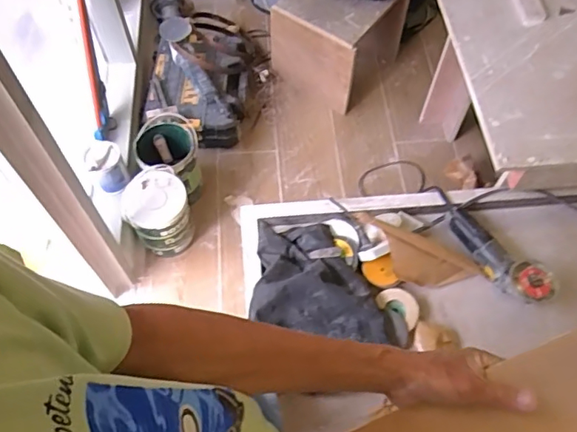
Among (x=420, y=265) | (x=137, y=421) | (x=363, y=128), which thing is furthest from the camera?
(x=363, y=128)

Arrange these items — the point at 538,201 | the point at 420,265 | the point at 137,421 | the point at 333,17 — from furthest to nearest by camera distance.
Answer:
1. the point at 333,17
2. the point at 538,201
3. the point at 420,265
4. the point at 137,421

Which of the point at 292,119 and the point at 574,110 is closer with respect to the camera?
the point at 574,110

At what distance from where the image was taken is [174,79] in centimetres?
184.1

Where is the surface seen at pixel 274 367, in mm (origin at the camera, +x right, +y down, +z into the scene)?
(-13, 133, 465)

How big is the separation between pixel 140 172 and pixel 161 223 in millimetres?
163

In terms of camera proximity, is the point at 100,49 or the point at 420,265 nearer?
the point at 420,265

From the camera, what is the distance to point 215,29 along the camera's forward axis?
201.1 cm

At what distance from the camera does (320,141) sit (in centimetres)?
191.4

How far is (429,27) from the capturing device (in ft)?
6.966

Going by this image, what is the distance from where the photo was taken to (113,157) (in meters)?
1.466

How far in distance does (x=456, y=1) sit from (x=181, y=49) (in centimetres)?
90.2

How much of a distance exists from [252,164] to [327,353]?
136.5 centimetres

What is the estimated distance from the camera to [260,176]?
5.842 feet

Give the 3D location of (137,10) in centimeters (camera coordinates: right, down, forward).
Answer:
(-57.1, -77.4, 199.1)

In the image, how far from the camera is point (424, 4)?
6.880 ft

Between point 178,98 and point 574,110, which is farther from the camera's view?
point 178,98

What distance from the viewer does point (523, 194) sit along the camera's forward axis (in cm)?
124.7

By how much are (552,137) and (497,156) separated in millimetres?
147

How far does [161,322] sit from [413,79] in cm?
184.2

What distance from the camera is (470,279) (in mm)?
1192

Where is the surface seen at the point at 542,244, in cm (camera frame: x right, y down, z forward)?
(60.1, 6.7, 124.9)

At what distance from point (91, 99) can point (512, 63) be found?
1.163 meters
